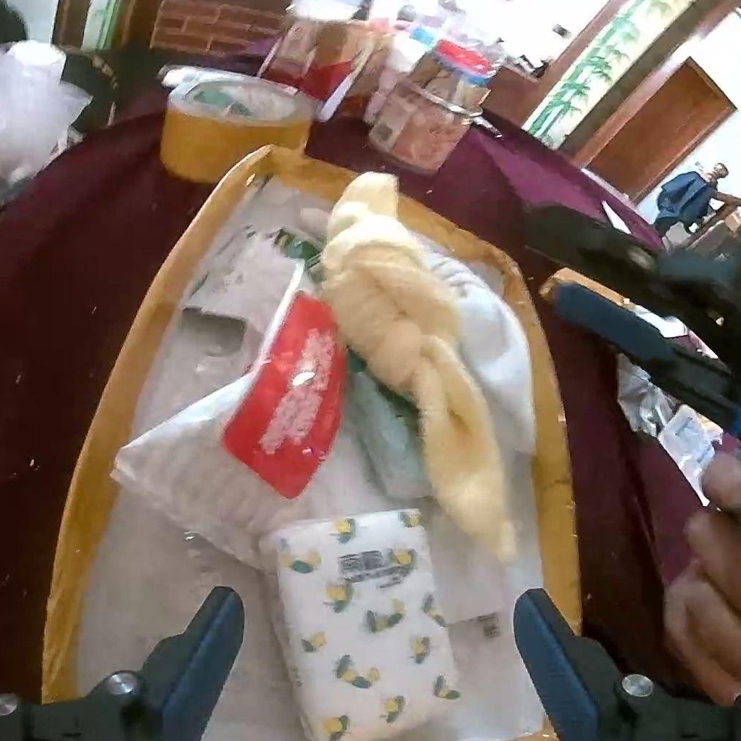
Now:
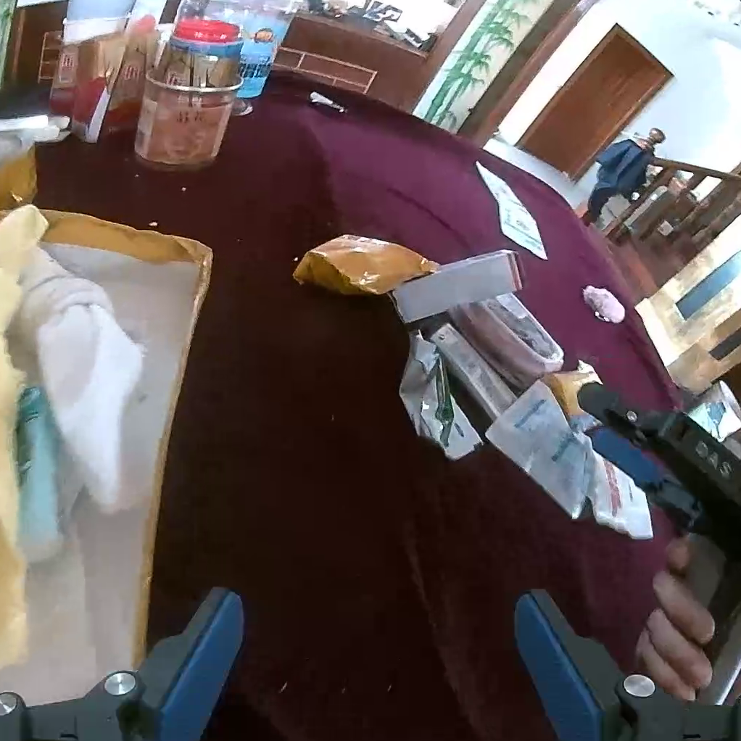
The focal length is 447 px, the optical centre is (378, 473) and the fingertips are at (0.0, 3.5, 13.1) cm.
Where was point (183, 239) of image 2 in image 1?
[492, 247]
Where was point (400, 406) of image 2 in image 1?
[619, 409]
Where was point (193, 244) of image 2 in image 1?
[502, 254]
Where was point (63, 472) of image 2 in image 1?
[494, 417]
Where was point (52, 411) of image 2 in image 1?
[475, 365]
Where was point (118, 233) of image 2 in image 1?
[438, 224]
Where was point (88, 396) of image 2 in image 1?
[509, 359]
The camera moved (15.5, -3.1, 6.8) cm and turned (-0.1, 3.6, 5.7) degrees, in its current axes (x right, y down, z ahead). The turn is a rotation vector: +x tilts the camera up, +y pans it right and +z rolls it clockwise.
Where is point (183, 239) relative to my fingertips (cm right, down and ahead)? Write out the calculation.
Match in image 1: (492, 247)
Lens distortion: too large to triangulate
Depth ≈ 21.0 cm
Right of the camera ≈ -11.1 cm
Down from the camera ≈ -13.2 cm
From the fingertips = (right, down, depth) - fingertips = (-11.1, -13.2, 21.0) - (0.0, 3.5, 13.1) = (-11.1, -16.7, 7.9) cm
Between the fingers? no
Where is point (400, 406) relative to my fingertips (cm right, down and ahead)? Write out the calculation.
Match in image 1: (619, 409)
Lens distortion: too large to triangulate
Depth ≈ 26.6 cm
Right of the camera = (x - centre x) × depth / focal length = (400 - 378) × 26.6 / 447 = 1.3 cm
Down from the camera = (y - centre y) × depth / focal length = (406 - 473) × 26.6 / 447 = -4.0 cm
From the fingertips = (right, down, depth) - fingertips = (1.3, -4.0, 26.6) - (0.0, 3.5, 13.1) = (1.3, -7.5, 13.5) cm
Between the fingers? no
